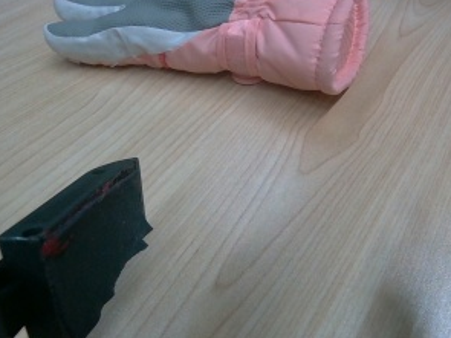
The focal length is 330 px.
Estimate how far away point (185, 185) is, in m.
0.146
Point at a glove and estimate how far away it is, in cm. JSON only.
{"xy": [277, 29], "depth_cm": 15.9}
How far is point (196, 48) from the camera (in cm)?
17.7
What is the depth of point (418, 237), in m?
0.124
